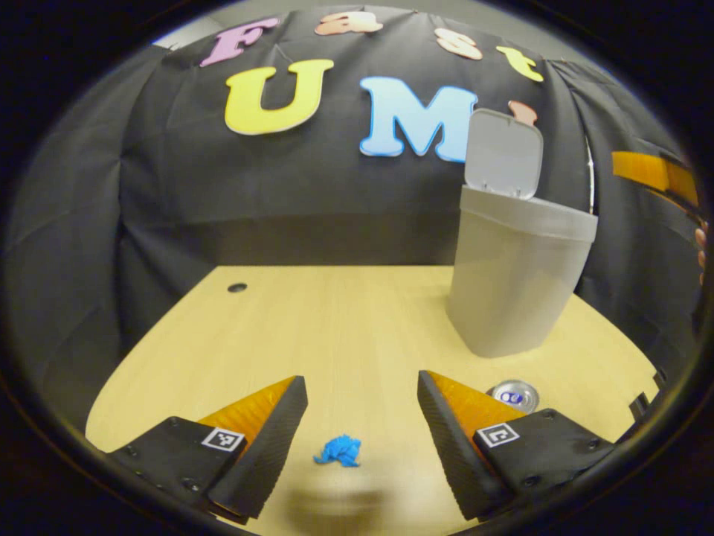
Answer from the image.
Tell me the distance from the camera to the spot at (410, 137). Answer in a sentence.
=> The z-distance from the camera to the spot at (410, 137) is 0.584 metres.
Can you tell how far the spot at (410, 201) is from the camera? Answer in a sentence.
=> The camera sees the spot at (410, 201) at a depth of 0.674 metres.
Tell me the distance from the camera to the spot at (175, 331). Answer in a sentence.
=> The z-distance from the camera to the spot at (175, 331) is 0.392 metres.
Estimate how far from the lens the spot at (388, 418) is. Answer in a sentence.
=> Seen from the camera, the spot at (388, 418) lies at a depth of 0.256 metres.
